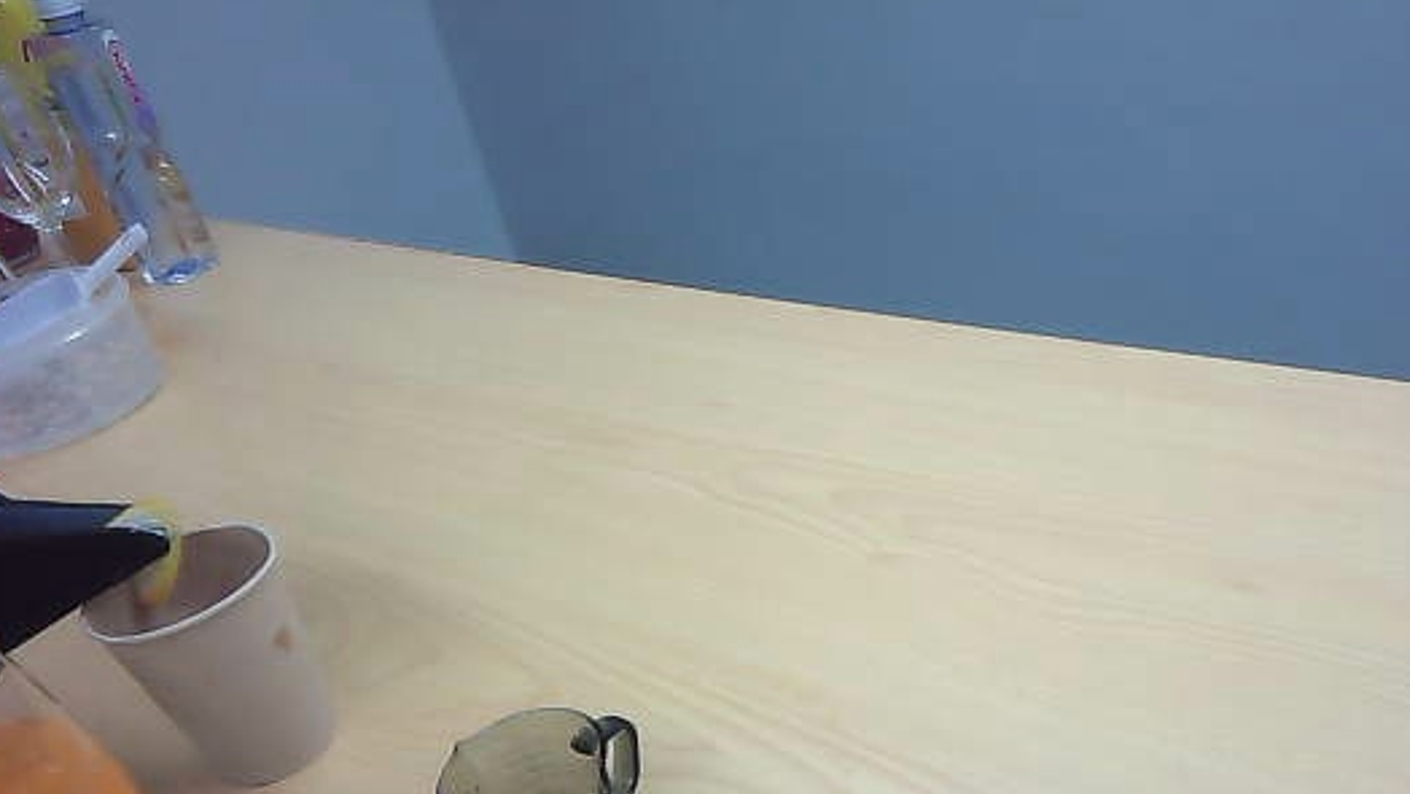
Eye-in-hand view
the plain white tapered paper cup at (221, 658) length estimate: 9.4 cm
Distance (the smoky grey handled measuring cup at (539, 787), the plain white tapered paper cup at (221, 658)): 14.8 cm
